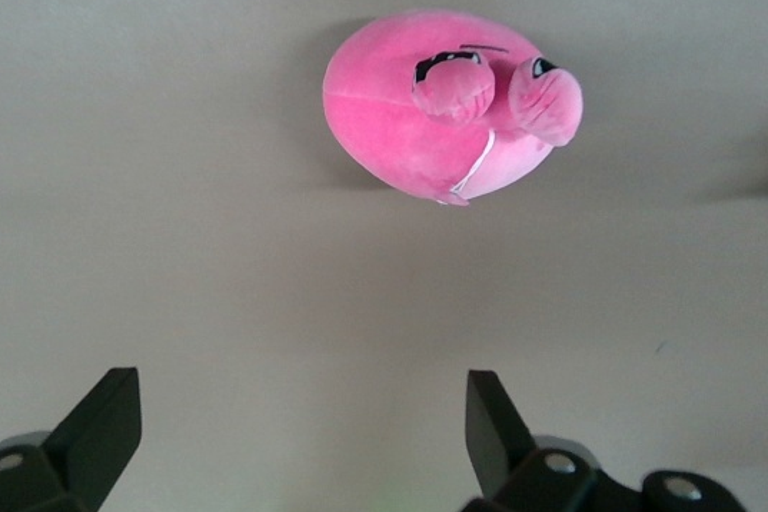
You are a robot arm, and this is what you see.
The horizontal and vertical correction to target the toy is 7.7 centimetres right and 9.2 centimetres up.
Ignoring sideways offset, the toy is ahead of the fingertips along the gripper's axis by 18.2 centimetres.
